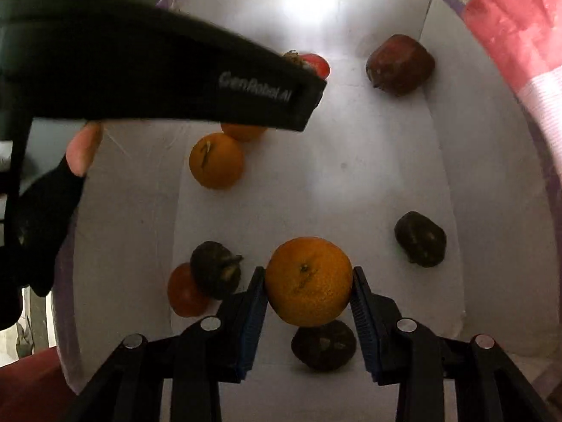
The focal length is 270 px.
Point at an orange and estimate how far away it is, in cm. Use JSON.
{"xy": [307, 270], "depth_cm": 10.0}
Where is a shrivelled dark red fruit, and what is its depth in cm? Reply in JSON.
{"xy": [400, 65], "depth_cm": 19.7}
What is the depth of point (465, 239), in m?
0.176
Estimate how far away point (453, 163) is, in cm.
19.0
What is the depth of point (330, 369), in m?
0.156
